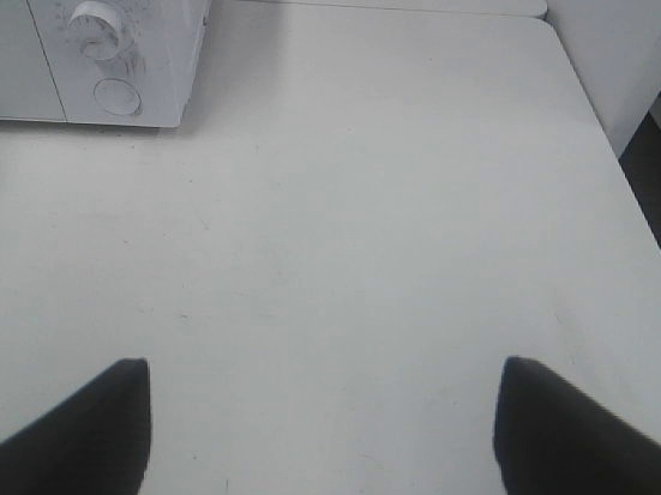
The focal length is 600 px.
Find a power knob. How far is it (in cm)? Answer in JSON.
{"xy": [95, 23], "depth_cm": 41.5}
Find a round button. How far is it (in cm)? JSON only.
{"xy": [116, 95], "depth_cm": 48.1}
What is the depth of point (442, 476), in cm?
35.5
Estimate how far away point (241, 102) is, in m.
0.562
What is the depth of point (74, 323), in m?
0.404
